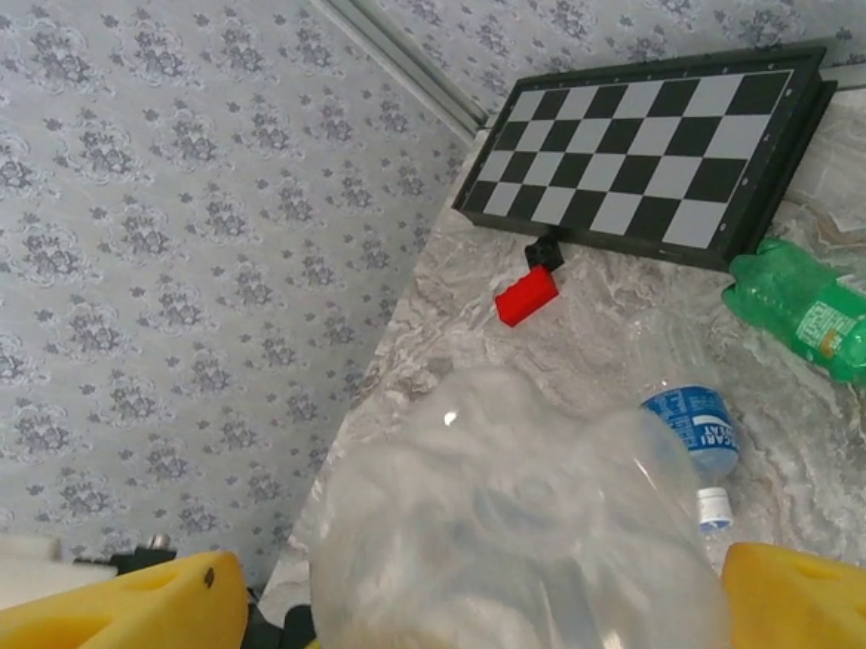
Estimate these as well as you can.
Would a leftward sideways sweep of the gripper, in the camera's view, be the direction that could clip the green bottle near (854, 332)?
No
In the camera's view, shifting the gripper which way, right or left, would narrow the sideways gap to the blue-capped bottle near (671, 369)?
Right
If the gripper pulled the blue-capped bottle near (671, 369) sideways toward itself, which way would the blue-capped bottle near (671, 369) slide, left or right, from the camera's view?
Left
